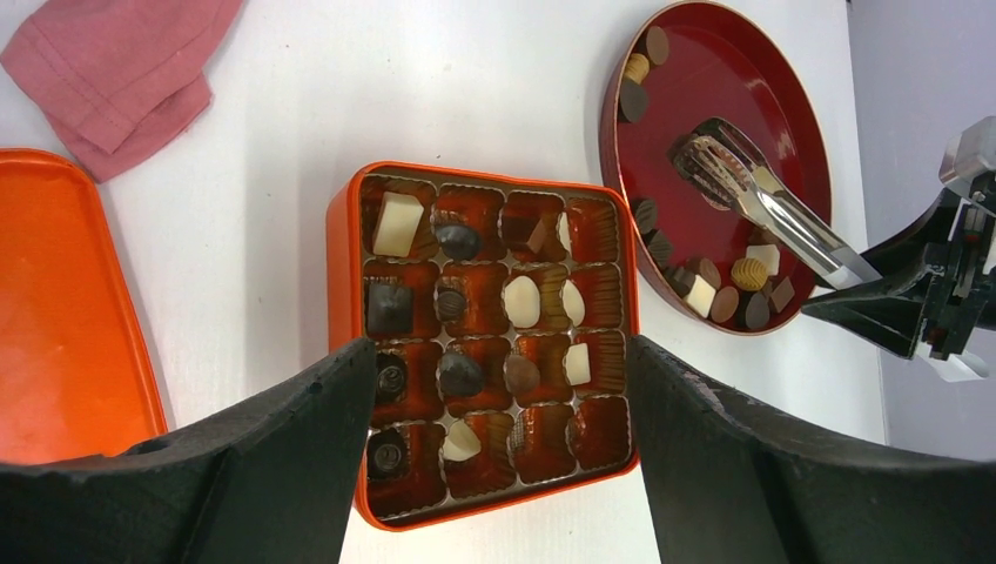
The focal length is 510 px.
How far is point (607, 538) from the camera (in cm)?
37.4
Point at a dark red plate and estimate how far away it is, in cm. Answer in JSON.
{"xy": [724, 76], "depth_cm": 49.1}
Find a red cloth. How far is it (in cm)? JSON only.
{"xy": [101, 58], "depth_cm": 21.9}
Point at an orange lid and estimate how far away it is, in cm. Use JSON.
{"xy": [81, 408], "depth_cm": 22.6}
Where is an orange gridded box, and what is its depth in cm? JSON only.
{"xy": [551, 429], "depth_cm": 30.8}
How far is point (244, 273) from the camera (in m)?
0.268
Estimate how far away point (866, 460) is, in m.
0.061
